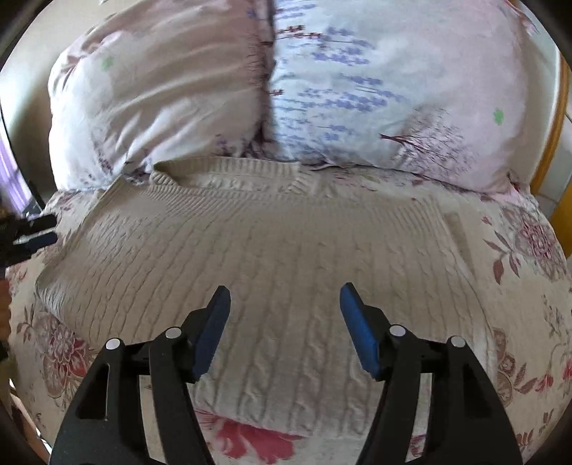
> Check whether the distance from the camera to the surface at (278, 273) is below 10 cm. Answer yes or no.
no
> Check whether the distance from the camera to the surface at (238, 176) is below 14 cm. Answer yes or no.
no
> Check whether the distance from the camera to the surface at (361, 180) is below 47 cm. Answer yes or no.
yes
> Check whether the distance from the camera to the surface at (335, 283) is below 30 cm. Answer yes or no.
yes
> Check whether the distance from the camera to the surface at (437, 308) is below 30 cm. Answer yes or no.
yes
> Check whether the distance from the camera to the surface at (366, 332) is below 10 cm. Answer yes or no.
yes
